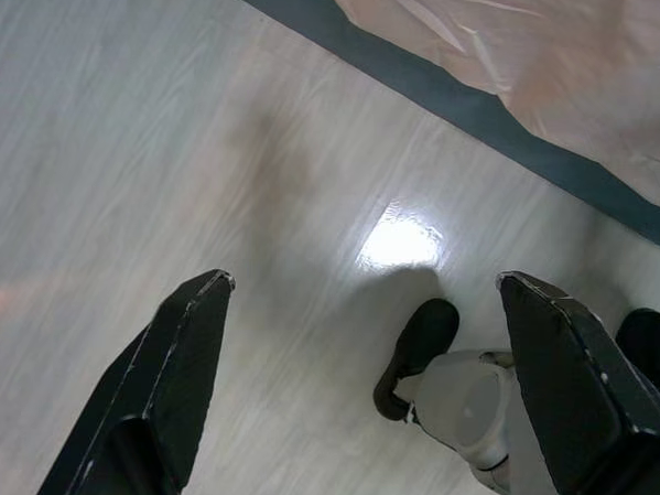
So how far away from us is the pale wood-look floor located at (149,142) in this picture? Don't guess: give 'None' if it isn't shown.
about 26.2 inches
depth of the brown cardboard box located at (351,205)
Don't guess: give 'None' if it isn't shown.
None
